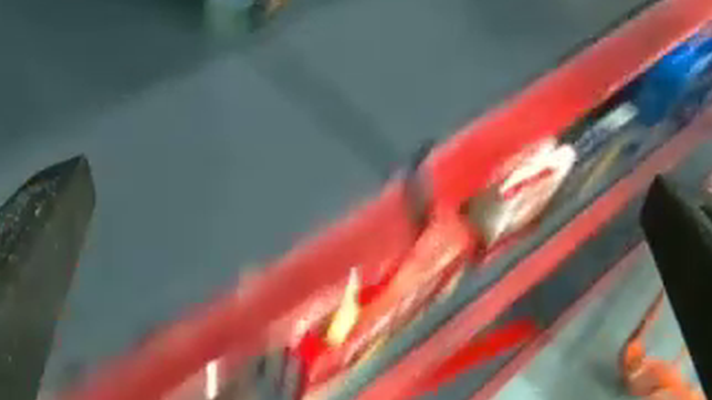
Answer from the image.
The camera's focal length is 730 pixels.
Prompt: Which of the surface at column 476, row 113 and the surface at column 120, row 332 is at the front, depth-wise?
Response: surface at column 120, row 332

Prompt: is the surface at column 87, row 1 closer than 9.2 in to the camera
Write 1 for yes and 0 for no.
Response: 0

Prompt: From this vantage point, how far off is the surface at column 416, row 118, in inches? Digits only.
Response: 17.5

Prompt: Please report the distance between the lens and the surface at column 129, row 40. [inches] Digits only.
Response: 17.1

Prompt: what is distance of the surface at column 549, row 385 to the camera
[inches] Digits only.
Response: 52.9

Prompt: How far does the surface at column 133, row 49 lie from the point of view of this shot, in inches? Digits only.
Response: 17.0

